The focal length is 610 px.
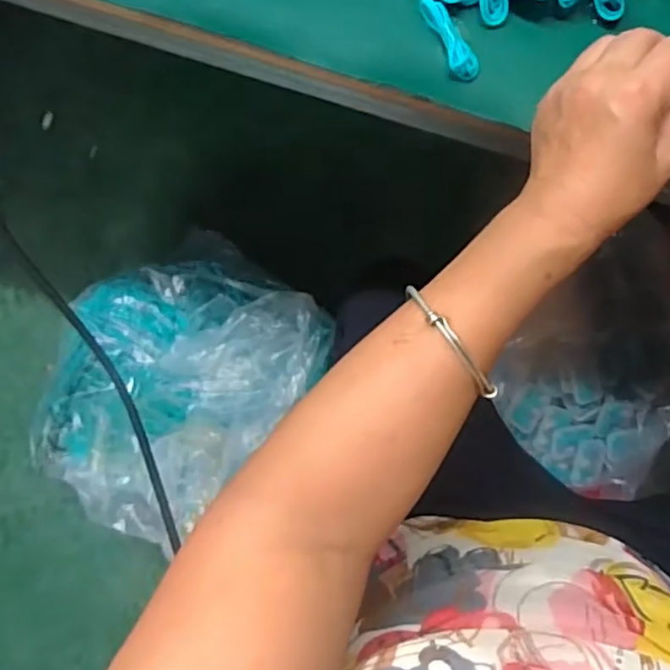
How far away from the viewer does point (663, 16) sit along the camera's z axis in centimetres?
32.8

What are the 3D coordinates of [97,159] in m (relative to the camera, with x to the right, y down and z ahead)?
(-0.399, -0.321, 1.164)

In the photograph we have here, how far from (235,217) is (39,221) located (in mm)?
321

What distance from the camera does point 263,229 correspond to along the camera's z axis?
3.936ft

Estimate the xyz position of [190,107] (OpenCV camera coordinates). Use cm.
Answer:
(-24.1, -41.3, 113.1)

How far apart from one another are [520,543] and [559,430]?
0.336 m

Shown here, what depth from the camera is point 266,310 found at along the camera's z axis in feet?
2.780

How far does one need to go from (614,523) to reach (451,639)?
26.1cm

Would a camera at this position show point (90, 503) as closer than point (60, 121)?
Yes

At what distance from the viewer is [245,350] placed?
0.868 m

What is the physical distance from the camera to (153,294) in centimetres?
92.9

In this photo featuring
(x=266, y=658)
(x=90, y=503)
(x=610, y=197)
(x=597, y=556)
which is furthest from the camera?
(x=90, y=503)

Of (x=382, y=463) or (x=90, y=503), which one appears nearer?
(x=382, y=463)

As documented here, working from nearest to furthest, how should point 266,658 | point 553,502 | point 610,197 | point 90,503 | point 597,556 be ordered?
point 266,658 < point 610,197 < point 597,556 < point 553,502 < point 90,503

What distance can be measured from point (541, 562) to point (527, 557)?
0.010m

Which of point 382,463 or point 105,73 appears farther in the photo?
point 105,73

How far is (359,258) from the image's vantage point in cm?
127.7

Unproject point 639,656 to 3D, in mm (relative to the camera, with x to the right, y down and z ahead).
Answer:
(148, 152, 282)

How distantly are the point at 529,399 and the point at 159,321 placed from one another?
53.3 cm

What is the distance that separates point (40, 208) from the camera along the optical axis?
116.9cm

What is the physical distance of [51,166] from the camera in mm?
1173

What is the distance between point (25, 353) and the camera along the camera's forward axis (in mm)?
1162

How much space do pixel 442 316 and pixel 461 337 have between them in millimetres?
13
